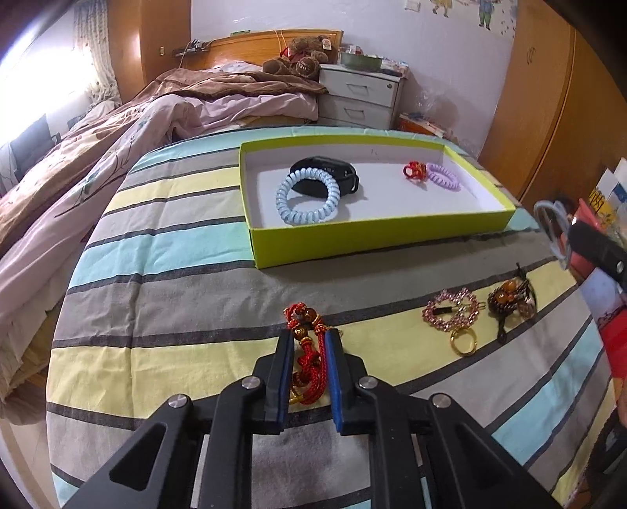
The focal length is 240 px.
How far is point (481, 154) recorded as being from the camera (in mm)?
1149

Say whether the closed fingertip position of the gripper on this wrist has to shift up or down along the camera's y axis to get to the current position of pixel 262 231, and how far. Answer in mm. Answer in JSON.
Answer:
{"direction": "up", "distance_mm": 59}

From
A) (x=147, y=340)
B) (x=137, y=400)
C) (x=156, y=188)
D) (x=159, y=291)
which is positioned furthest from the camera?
(x=156, y=188)

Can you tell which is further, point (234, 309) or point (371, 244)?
point (371, 244)

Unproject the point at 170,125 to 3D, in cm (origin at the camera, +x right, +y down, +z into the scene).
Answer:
(-37.8, -40.2, 47.5)

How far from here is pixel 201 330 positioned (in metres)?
0.127

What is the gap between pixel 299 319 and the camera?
133mm

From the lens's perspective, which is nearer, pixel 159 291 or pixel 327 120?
pixel 159 291

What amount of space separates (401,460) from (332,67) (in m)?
1.310

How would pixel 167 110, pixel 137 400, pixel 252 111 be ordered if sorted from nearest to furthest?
pixel 137 400 < pixel 167 110 < pixel 252 111

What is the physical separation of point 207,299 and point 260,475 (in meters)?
0.107

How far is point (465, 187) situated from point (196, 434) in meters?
0.358

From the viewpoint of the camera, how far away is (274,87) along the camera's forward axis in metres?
0.810

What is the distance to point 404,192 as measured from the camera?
228mm

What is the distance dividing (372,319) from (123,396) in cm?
16.0

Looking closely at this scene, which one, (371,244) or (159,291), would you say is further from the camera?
(371,244)

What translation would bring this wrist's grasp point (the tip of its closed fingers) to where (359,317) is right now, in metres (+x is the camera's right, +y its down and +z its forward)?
(0.029, -0.009, 0.011)

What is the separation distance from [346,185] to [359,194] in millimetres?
20

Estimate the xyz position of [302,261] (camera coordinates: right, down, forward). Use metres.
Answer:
(-0.006, -0.009, 0.165)

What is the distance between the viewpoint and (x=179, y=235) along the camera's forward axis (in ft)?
0.569

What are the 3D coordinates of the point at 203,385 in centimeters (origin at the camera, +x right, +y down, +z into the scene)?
(-5.7, 5.9, 10.9)

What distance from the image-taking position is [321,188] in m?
0.201

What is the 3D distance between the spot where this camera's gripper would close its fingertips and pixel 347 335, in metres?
0.022

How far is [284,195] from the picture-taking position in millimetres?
192

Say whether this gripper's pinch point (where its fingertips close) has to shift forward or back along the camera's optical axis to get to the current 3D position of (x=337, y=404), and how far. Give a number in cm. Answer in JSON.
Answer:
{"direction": "back", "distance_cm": 5.8}

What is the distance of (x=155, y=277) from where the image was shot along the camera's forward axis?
0.146 m

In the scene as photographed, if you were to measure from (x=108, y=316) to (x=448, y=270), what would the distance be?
0.842 ft
